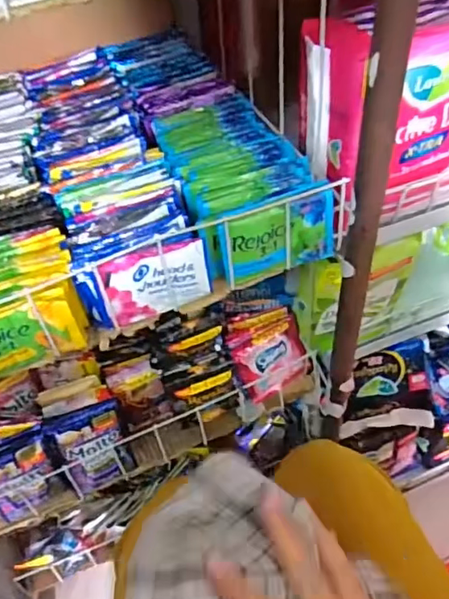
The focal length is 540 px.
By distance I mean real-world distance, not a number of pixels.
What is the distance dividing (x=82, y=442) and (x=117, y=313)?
197 millimetres

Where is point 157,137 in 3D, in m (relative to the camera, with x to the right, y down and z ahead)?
(-0.064, -0.154, 0.524)

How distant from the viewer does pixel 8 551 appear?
82.7cm

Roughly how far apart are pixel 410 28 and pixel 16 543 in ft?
2.84

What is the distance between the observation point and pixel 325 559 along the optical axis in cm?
31.2

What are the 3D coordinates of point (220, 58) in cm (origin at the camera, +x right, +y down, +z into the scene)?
(-0.5, -37.0, 84.7)

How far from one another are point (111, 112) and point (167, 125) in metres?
0.07

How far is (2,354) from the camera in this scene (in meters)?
0.41

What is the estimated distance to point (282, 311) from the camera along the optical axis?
66.0cm

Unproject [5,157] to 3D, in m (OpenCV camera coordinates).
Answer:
(-0.207, -0.134, 0.521)

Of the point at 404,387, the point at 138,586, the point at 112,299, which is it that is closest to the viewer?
the point at 138,586

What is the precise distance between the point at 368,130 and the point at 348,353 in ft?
0.83

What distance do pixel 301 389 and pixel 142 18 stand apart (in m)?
0.57

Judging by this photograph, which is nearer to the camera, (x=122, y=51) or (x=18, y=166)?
(x=18, y=166)

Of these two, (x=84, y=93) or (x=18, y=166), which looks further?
(x=84, y=93)

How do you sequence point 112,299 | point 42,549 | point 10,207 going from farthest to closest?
point 42,549 > point 10,207 > point 112,299

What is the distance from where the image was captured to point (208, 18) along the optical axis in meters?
0.81

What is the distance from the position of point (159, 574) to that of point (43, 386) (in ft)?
1.32

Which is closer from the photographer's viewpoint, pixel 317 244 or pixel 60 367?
pixel 317 244

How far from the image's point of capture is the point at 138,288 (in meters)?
0.43

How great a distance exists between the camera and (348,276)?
478 millimetres

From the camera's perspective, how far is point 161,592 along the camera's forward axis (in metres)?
0.26

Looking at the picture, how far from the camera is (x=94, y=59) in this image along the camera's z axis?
62.0cm
